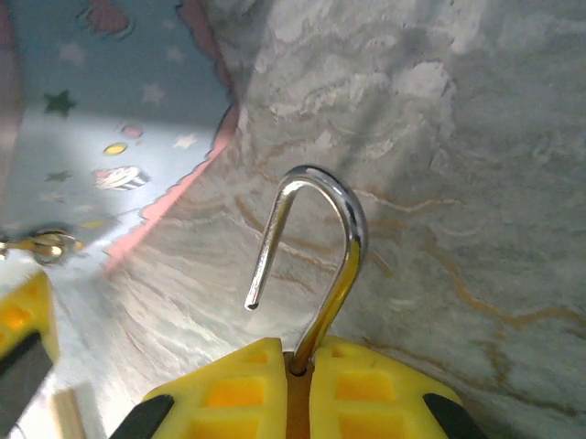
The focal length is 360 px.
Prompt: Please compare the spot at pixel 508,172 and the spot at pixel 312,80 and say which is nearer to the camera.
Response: The spot at pixel 508,172.

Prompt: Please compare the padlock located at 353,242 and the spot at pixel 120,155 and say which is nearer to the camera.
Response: The padlock located at 353,242.

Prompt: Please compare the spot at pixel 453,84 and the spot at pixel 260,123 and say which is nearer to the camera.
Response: The spot at pixel 453,84.

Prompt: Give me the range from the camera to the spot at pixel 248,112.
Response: 11.5 cm.

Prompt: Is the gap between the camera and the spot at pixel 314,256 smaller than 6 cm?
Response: No.

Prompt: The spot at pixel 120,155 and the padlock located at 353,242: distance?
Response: 8.6 cm.

